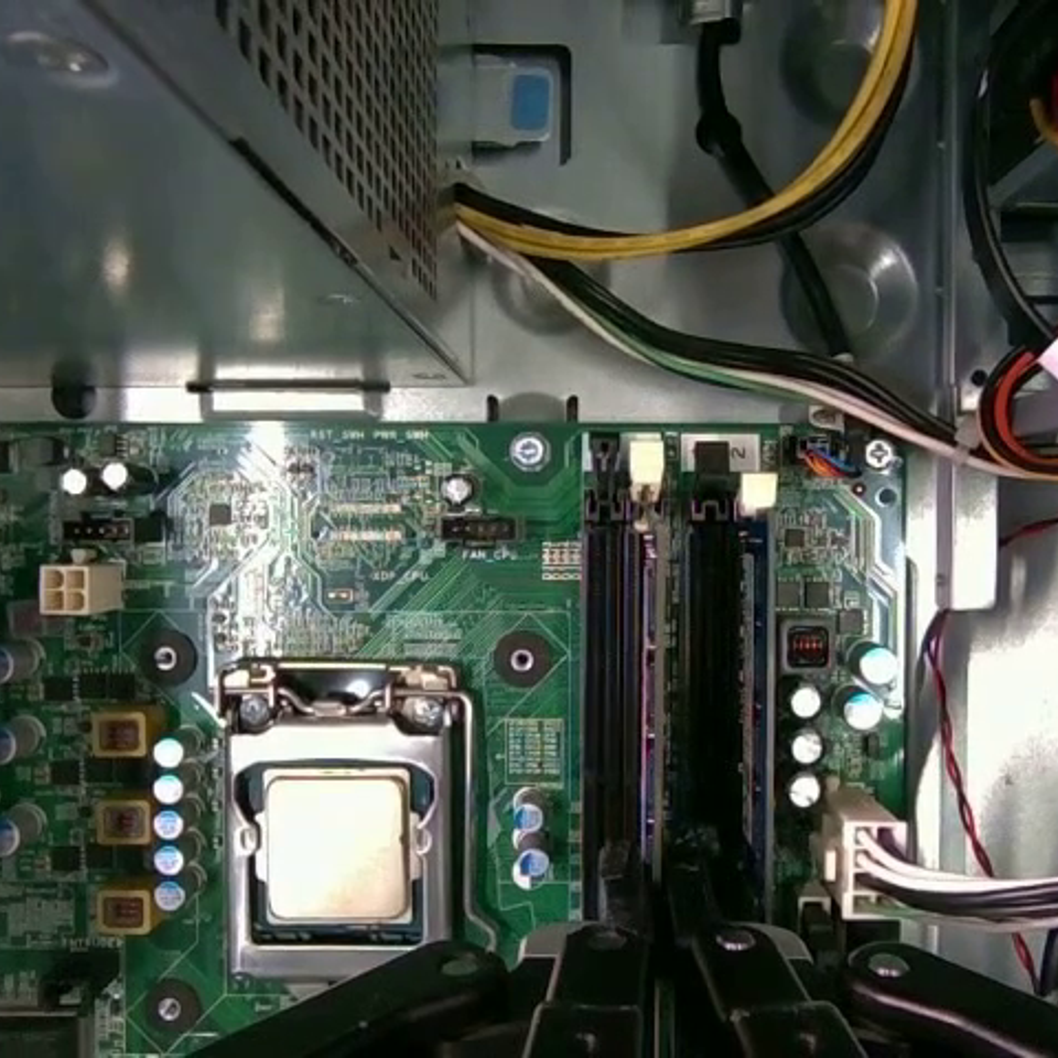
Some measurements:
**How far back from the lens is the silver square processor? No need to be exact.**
Approx. 179 mm.

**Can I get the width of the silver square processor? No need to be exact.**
Approx. 31 mm.

